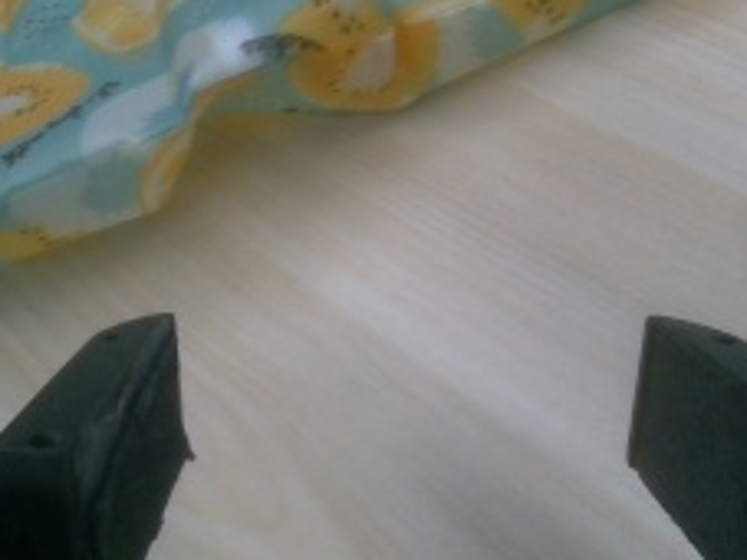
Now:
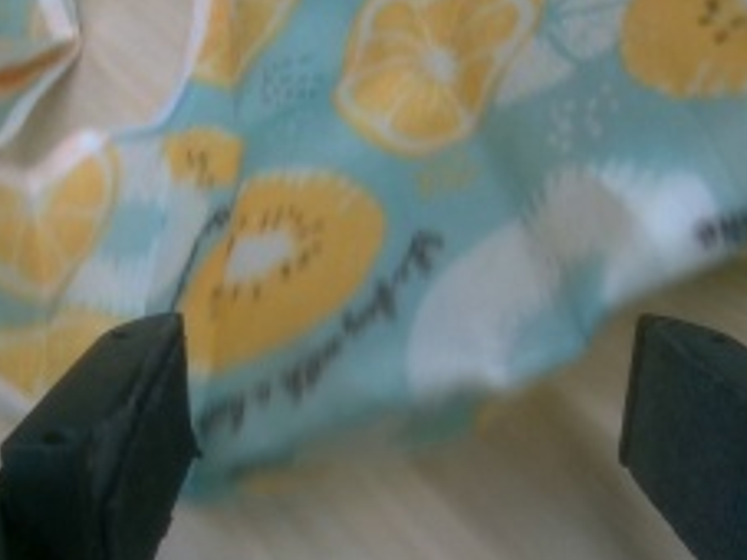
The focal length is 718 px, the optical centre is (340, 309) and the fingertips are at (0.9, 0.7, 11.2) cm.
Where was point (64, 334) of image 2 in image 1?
out of view
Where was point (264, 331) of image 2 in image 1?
out of view
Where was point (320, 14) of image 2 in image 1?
out of view
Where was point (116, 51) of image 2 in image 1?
out of view
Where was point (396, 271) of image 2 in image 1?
[87, 99]
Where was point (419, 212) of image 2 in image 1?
[111, 75]
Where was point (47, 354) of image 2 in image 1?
out of view
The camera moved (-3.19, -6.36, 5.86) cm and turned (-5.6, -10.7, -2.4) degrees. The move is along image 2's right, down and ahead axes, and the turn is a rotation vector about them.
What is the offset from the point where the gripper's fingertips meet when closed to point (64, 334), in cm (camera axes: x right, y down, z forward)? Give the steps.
In image 1: out of view, so can't triangulate
Depth ~ 16.5 cm
Right of the camera = (x - centre x) * depth / focal length = (64 - 340) * 16.5 / 718 = -6.3 cm
Down from the camera = (y - centre y) * depth / focal length = (334 - 309) * 16.5 / 718 = 0.6 cm
From the fingertips = (right, down, depth) - fingertips = (-6.3, 0.6, 16.5) - (0.9, 0.7, 11.2) = (-7.2, -0.1, 5.3) cm
Would closing now pinch that exact spot? no
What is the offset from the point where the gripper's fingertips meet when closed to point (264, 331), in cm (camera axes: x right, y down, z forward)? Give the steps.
In image 1: out of view, so can't triangulate
Depth ~ 14.1 cm
Right of the camera = (x - centre x) * depth / focal length = (264 - 340) * 14.1 / 718 = -1.5 cm
Down from the camera = (y - centre y) * depth / focal length = (331 - 309) * 14.1 / 718 = 0.4 cm
From the fingertips = (right, down, depth) - fingertips = (-1.5, 0.4, 14.1) - (0.9, 0.7, 11.2) = (-2.4, -0.3, 2.9) cm
Would closing now pinch that exact spot? no
